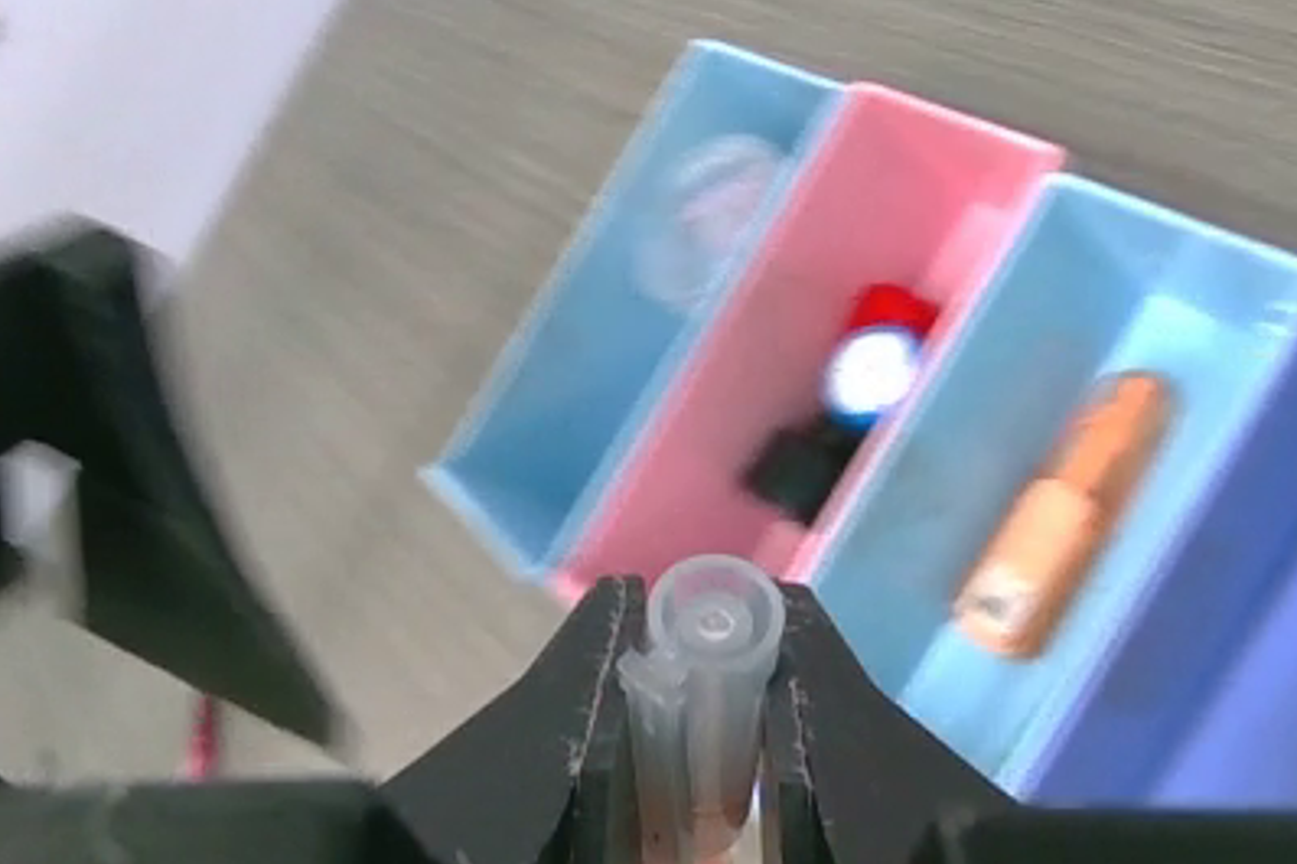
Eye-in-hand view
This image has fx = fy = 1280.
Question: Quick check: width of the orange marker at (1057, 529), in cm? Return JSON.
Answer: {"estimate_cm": 2.4}

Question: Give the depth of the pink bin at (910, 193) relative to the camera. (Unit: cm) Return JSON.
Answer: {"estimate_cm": 38.1}

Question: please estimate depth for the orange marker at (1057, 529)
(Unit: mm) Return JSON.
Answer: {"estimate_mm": 337}

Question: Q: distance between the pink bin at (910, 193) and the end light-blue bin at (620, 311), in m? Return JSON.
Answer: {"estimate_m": 0.106}

